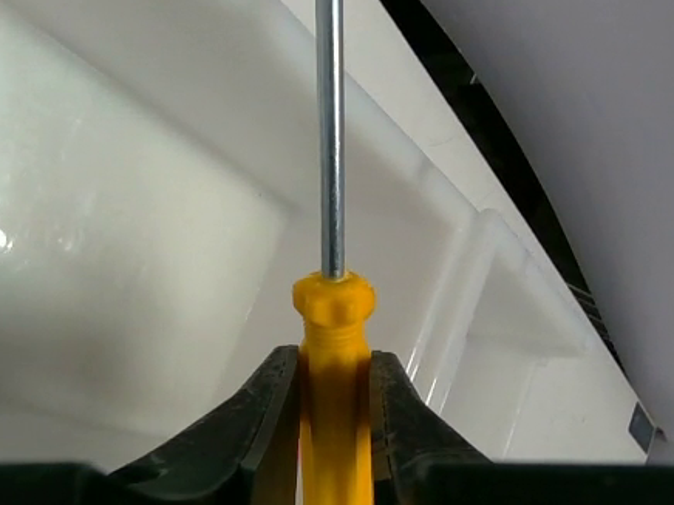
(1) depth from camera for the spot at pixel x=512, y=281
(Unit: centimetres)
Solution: Close to 22.1 cm.
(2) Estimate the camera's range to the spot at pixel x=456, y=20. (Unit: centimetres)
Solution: Approximately 31.1 cm.
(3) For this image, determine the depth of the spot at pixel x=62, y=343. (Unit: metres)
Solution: About 0.184 m.
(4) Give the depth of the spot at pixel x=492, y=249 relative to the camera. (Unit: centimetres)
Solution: Depth: 19.7 cm.
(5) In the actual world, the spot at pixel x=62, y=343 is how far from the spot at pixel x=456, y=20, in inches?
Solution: approx 9.4 in
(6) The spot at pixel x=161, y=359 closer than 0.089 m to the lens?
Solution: No
